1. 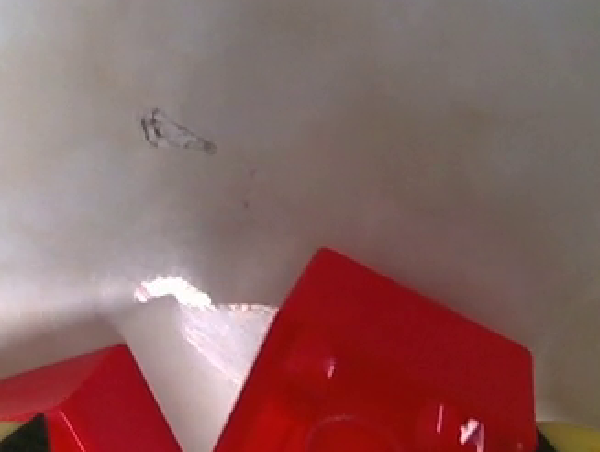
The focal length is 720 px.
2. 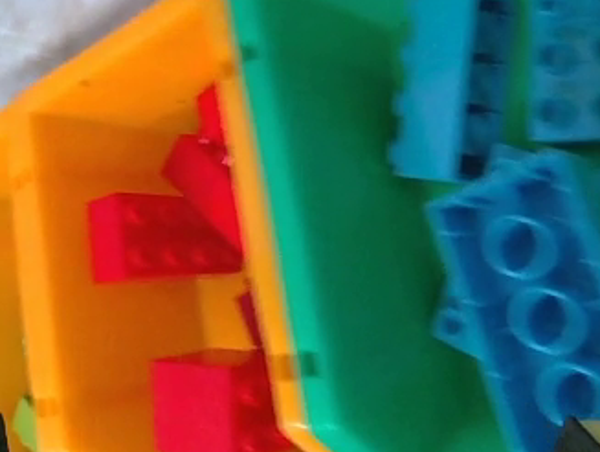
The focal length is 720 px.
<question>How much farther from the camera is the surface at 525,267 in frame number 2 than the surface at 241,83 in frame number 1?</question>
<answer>5.6 cm</answer>
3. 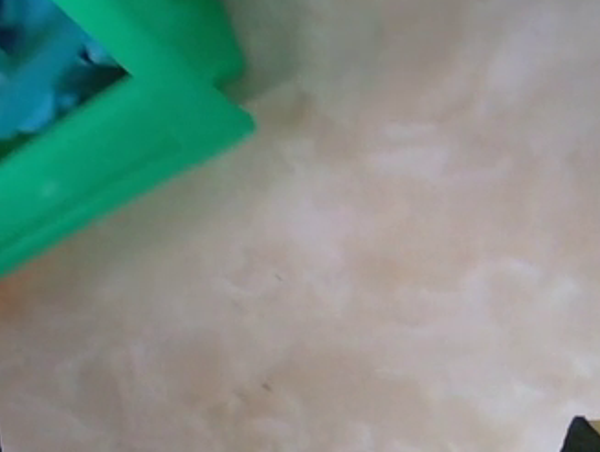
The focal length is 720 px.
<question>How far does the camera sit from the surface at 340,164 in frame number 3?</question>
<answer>18.8 cm</answer>
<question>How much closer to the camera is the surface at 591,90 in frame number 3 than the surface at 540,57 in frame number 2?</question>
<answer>5.3 cm</answer>
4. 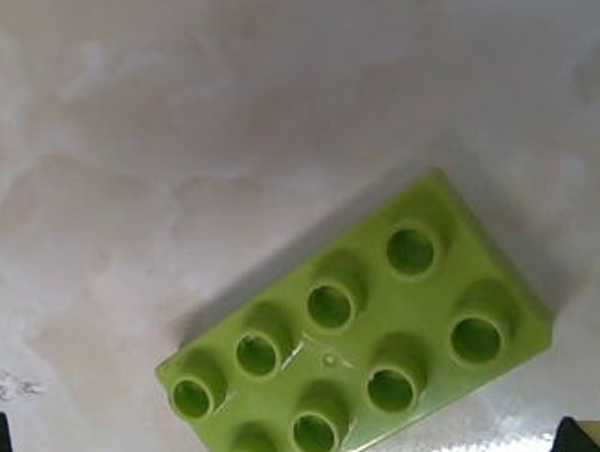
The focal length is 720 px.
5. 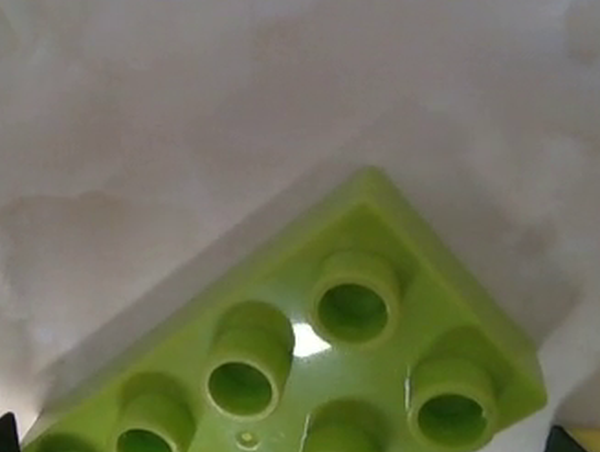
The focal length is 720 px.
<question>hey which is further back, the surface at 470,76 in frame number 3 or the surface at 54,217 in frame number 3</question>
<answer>the surface at 54,217 in frame number 3</answer>
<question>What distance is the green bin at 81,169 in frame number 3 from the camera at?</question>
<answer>18.3 cm</answer>
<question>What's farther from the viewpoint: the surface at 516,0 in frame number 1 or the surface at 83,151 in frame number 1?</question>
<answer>the surface at 83,151 in frame number 1</answer>
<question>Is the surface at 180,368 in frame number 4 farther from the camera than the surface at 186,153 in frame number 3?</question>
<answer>no</answer>
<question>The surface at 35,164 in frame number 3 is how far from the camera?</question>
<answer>18.3 cm</answer>
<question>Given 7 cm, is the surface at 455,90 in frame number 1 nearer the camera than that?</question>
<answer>no</answer>
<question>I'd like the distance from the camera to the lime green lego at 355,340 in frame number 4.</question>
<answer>11.9 cm</answer>
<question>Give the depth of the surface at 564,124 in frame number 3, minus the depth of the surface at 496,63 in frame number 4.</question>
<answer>4.8 cm</answer>
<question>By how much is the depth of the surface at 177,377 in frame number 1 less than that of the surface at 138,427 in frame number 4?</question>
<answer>3.0 cm</answer>
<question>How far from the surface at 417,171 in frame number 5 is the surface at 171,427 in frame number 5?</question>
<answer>4.1 cm</answer>
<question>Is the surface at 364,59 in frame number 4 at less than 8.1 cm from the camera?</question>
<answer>no</answer>
